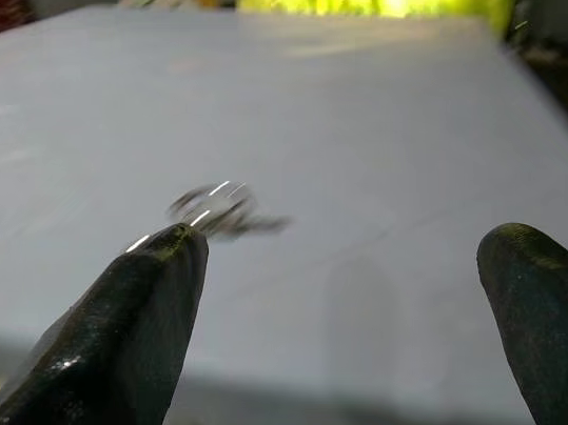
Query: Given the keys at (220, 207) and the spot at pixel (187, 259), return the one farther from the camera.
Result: The keys at (220, 207), by depth.
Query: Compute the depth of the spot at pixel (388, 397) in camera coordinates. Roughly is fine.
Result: The depth is 0.14 metres.
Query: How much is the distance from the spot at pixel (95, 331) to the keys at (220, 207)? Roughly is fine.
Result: I'd say 0.17 metres.
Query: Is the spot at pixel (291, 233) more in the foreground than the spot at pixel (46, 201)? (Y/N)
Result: Y
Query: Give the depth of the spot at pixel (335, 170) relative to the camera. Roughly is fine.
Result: It's roughly 0.26 metres from the lens.
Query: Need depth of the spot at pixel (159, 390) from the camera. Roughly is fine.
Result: The spot at pixel (159, 390) sits about 0.07 metres away.
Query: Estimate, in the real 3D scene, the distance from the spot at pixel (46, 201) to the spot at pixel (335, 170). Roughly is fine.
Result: Best guess: 0.17 metres.
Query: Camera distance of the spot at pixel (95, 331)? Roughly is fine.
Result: The camera is 0.06 metres from the spot at pixel (95, 331).
